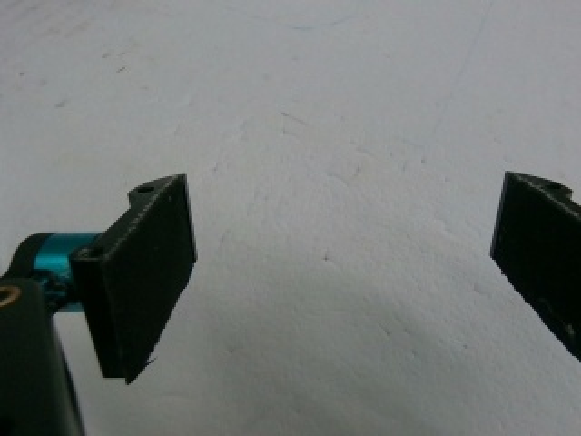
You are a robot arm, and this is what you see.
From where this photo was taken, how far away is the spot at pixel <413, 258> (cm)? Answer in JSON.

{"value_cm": 13.9}

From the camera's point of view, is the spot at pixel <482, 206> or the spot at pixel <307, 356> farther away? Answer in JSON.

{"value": "spot at pixel <482, 206>"}

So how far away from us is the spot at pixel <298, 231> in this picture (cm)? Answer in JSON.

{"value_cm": 14.5}

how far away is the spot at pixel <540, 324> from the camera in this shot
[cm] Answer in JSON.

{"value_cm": 12.6}

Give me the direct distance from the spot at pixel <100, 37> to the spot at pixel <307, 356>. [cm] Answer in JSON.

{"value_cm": 19.3}

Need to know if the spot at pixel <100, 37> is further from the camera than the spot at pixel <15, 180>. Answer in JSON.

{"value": true}

